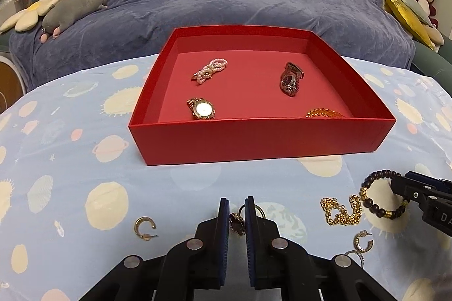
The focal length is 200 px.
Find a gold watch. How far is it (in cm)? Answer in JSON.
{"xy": [203, 109], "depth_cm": 20.2}
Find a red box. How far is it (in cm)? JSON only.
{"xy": [257, 122], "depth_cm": 14.4}
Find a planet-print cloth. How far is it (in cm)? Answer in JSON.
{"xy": [64, 183], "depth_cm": 15.0}
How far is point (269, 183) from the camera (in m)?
0.166
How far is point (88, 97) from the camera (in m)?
0.237
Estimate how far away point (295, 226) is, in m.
0.143
